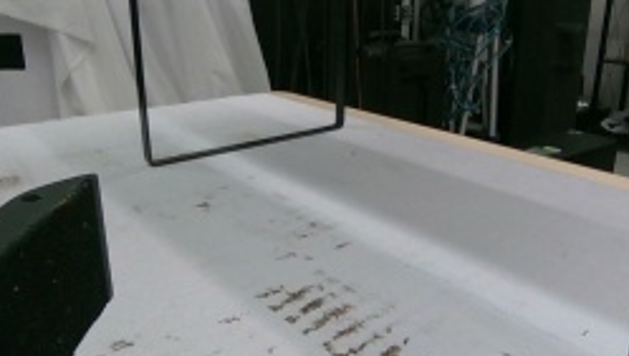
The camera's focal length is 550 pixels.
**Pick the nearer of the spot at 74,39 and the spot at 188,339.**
spot at 188,339

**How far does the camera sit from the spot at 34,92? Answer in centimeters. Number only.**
178.3

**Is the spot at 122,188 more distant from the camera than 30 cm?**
Yep

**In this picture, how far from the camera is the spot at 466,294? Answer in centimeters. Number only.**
25.5

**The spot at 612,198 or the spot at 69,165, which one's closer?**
spot at 612,198

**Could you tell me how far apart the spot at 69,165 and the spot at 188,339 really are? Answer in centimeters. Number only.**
26.8

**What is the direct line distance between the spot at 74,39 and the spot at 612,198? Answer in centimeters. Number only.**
171.4

